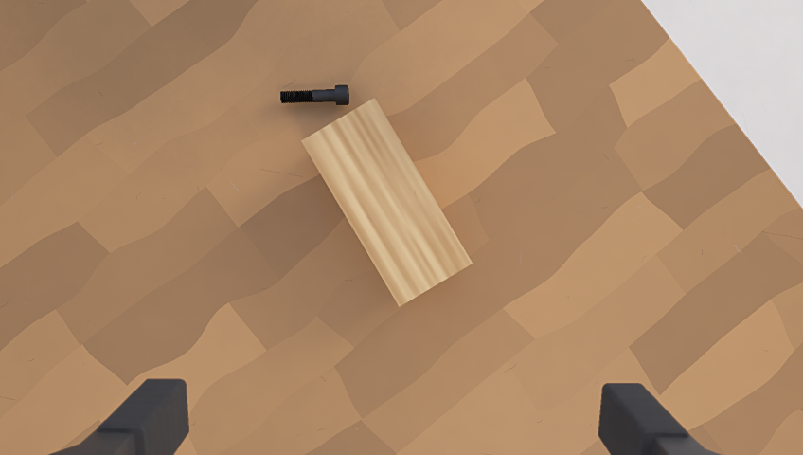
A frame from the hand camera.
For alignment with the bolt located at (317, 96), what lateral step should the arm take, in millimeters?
left 37 mm
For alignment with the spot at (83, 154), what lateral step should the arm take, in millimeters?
left 150 mm
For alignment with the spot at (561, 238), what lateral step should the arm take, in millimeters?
right 80 mm
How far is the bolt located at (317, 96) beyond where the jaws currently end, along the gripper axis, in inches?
5.4 in
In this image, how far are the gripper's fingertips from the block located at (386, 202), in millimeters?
112 mm
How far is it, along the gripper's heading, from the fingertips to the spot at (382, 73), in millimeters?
147 mm
